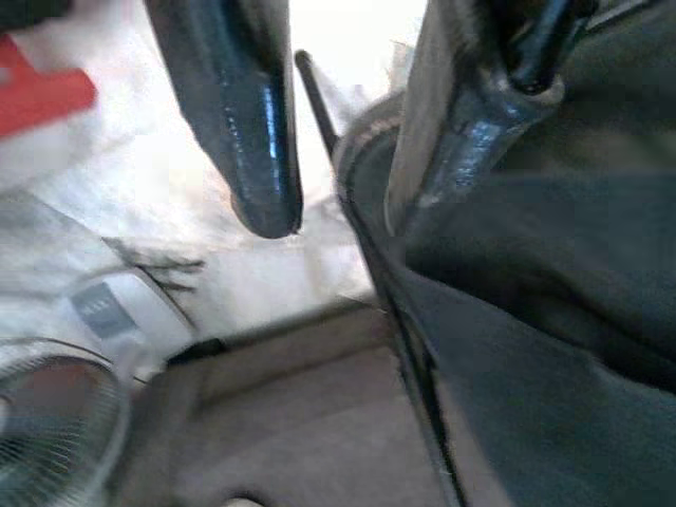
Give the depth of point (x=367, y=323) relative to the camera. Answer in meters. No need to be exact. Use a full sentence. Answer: The camera's distance to point (x=367, y=323) comes out to 0.82 metres.
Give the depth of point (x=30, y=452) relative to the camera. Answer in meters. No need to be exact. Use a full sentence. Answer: The camera's distance to point (x=30, y=452) comes out to 0.60 metres.
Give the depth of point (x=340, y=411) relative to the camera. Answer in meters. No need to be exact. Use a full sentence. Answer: The camera's distance to point (x=340, y=411) comes out to 0.64 metres.
